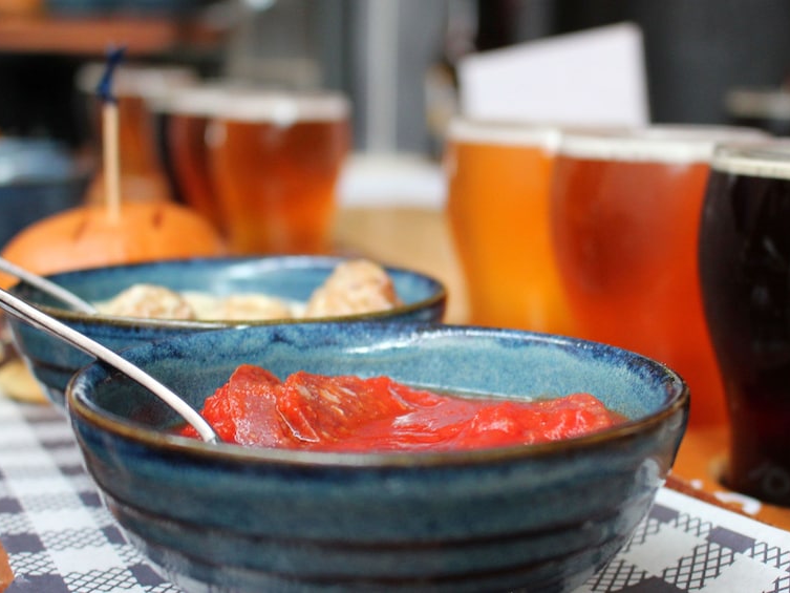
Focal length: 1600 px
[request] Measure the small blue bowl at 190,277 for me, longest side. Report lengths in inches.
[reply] 4.9 in
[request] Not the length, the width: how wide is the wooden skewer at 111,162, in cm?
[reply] 0.4 cm
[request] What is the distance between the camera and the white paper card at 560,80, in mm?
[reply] 626 mm
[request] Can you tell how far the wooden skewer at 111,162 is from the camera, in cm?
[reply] 52.0 cm
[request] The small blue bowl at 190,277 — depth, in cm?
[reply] 48.2 cm
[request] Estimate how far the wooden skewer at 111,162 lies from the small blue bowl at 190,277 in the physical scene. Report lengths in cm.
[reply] 6.3 cm
